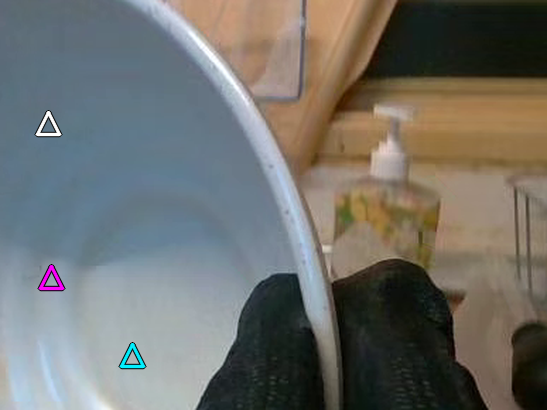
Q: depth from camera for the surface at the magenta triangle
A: 6.7 inches.
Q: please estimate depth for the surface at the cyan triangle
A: 6.1 inches.
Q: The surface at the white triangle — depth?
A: 5.9 inches.
